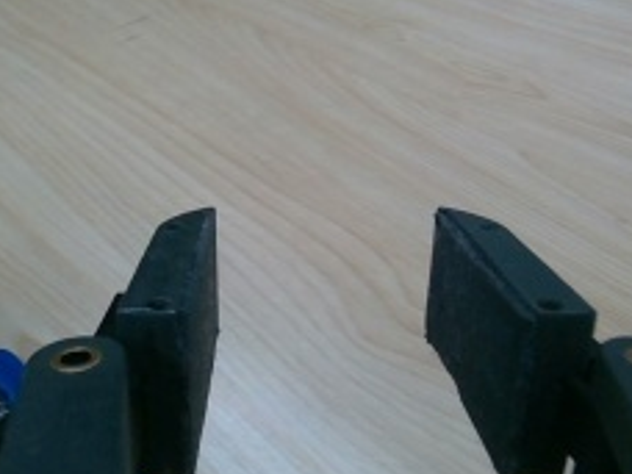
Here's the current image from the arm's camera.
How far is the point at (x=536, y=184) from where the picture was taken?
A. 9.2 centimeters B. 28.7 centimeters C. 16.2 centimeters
B
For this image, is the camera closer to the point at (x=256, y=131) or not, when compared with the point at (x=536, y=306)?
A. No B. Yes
A
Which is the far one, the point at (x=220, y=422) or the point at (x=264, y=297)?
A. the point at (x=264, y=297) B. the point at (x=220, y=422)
A
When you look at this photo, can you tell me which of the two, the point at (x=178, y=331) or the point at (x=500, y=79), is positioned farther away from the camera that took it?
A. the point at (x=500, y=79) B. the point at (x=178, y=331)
A
